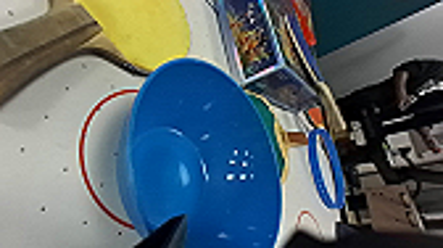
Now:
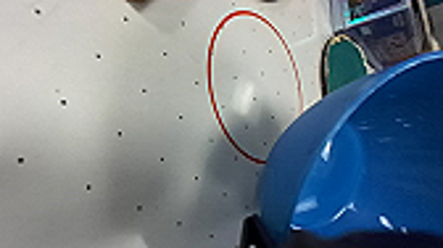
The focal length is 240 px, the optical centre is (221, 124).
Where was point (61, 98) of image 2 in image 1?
out of view
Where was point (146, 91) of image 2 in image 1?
out of view
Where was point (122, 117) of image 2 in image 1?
out of view
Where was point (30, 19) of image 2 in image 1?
out of view
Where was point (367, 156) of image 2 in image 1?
[257, 205]
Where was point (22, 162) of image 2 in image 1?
out of view
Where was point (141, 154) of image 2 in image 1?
out of view
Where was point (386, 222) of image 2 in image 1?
out of view
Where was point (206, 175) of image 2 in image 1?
out of view
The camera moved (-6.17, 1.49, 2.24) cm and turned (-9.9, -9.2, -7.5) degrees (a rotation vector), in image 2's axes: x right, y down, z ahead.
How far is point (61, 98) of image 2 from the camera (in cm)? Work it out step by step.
Match in image 1: out of view, so can't triangulate
Depth ≈ 9.9 cm
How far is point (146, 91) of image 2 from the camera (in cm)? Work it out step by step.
Match in image 1: out of view, so can't triangulate
Depth ≈ 12.6 cm
